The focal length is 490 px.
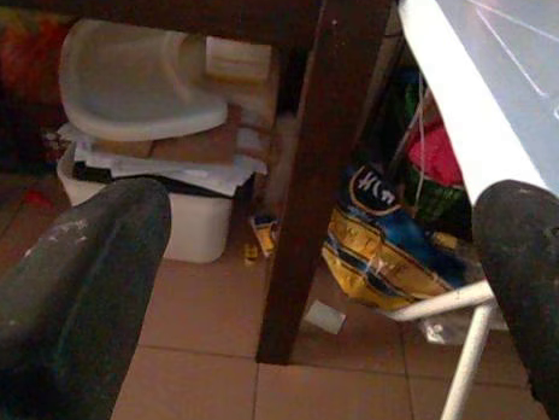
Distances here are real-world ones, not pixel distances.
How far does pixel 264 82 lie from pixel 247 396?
0.58m

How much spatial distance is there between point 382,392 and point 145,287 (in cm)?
89.3

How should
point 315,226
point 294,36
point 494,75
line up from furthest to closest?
point 315,226
point 294,36
point 494,75

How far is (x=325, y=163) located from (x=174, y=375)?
20.33 inches

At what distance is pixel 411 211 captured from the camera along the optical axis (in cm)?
96.4

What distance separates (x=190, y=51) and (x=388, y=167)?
0.47 m

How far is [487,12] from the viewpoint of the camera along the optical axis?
0.33 m

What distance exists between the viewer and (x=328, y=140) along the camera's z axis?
528 millimetres

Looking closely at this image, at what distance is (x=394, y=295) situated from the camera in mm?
823

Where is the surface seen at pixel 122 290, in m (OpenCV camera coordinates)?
(-0.024, 0.012, 0.078)

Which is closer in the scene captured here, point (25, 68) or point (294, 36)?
point (294, 36)

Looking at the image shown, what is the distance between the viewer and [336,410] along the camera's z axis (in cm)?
86.5

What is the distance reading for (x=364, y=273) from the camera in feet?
2.74

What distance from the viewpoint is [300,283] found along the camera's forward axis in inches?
29.41

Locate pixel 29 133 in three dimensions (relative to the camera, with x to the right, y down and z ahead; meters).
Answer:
(-0.529, -0.162, 1.042)

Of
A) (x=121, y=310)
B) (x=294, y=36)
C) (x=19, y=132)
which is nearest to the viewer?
(x=121, y=310)

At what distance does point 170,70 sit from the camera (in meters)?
0.94

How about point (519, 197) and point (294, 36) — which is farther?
point (294, 36)

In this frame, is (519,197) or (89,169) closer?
(519,197)

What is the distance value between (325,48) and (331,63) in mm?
16

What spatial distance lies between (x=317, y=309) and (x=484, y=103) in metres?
0.79

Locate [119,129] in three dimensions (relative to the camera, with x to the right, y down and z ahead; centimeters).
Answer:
(-27.4, -13.8, 84.3)

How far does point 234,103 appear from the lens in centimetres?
94.1
